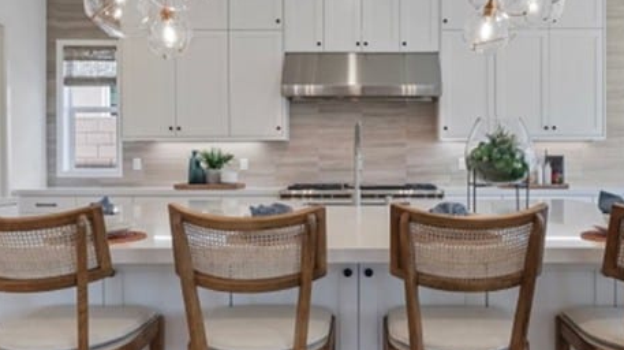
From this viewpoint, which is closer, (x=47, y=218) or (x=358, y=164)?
(x=47, y=218)

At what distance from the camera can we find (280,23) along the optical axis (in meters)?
5.19

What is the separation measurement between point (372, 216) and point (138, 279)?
3.28 ft

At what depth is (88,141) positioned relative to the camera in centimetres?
565

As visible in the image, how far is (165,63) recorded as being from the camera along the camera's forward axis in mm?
5298

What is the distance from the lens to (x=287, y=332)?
1721mm

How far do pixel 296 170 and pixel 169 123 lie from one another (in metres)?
1.21

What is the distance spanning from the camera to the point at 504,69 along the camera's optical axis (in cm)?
501

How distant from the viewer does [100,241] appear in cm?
169

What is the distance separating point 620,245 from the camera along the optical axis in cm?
158

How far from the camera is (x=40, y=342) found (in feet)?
5.74

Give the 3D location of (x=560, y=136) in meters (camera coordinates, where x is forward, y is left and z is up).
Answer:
(4.98, -2.23, 0.35)

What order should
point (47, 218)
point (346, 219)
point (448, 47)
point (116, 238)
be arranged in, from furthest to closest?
point (448, 47), point (346, 219), point (116, 238), point (47, 218)

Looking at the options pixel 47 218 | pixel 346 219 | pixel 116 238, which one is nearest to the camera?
pixel 47 218

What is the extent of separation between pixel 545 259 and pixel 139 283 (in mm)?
1402

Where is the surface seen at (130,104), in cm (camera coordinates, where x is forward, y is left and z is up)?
(535, 159, 63)

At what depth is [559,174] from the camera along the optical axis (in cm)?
506

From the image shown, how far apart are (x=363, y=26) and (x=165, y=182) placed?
2334 millimetres

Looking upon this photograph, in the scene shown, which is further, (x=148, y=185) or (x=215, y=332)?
(x=148, y=185)

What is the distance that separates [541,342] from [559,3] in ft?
5.24

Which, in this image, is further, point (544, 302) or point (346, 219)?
point (346, 219)

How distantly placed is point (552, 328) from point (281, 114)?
11.7ft

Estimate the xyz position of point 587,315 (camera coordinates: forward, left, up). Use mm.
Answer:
(1802, -897, -452)
